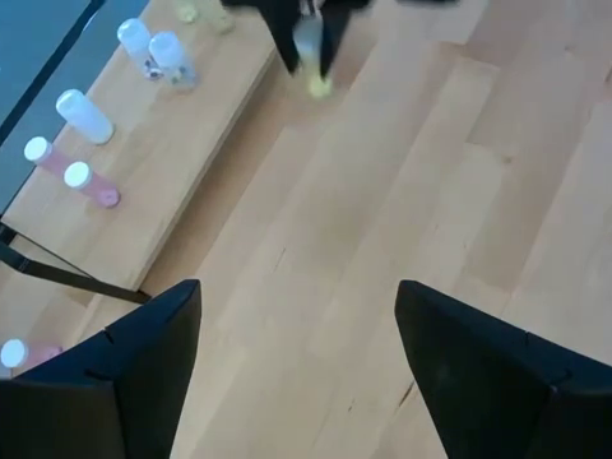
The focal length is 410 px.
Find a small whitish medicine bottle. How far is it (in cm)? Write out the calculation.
Location: (172, 59)
Endpoints: (157, 34), (189, 87)
Size in pixels = √((189 − 157)² + (87 − 34)²) = 62 px
True size ≈ 6.4 cm
Distance = focal length × true size / size in pixels = 410 × 6.4 / 62 = 42.3 cm
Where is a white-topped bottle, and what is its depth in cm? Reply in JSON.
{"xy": [82, 114], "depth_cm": 43.5}
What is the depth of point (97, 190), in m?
0.416
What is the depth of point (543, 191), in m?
0.397
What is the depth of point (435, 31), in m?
0.480
